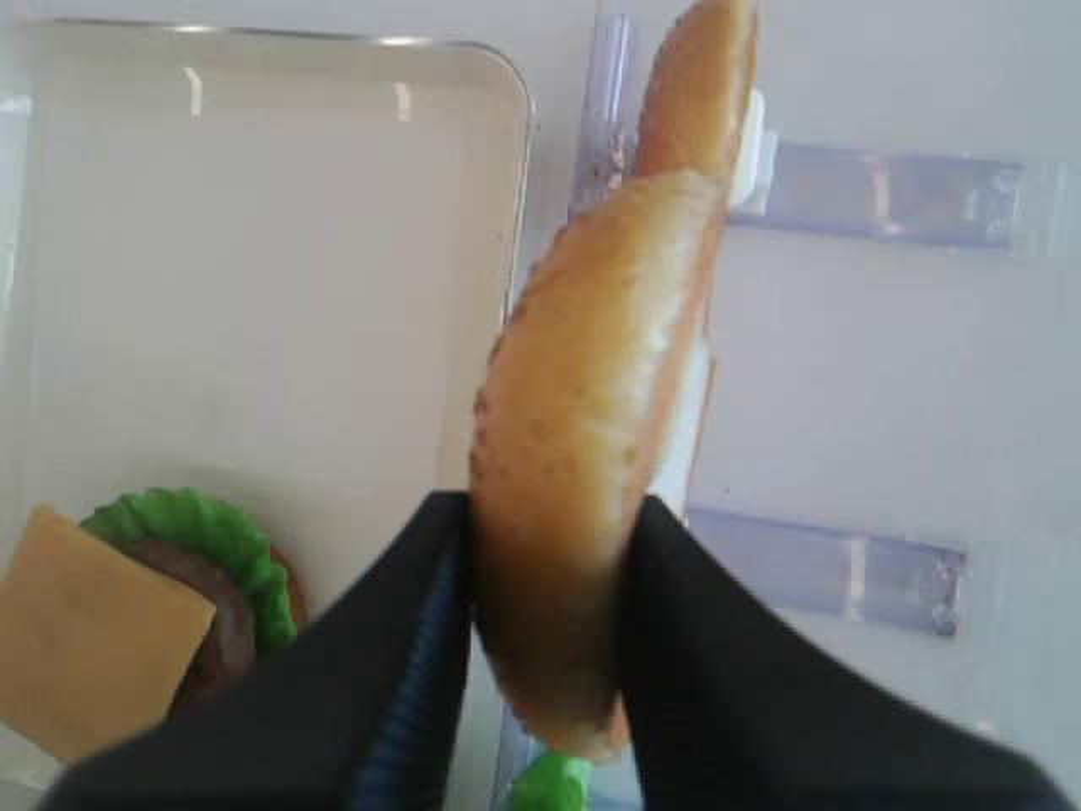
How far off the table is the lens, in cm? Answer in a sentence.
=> The lens's height over the table is 33.4 cm.
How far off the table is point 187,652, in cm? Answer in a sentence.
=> Point 187,652 is 4.7 cm above the table.
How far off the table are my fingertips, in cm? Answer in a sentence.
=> The tool tip's height over the table is 21.4 cm.
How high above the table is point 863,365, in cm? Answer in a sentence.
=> Relative to the table, the height of point 863,365 is 0.0 cm.
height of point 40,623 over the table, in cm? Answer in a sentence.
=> Measured up from the table, point 40,623 is at 4.8 cm.
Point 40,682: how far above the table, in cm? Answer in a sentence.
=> Measured up from the table, point 40,682 is at 4.6 cm.
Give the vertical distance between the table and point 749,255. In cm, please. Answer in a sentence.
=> Measured up from the table, point 749,255 is at 0.0 cm.
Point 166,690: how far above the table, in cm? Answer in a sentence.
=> Relative to the table, the height of point 166,690 is 4.6 cm.
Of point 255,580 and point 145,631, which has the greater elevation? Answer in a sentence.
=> Of point 255,580 and point 145,631, point 145,631 is higher.
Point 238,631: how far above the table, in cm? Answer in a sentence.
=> Measured up from the table, point 238,631 is at 3.6 cm.
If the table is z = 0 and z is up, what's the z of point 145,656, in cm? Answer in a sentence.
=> Relative to the table, the height of point 145,656 is 4.7 cm.
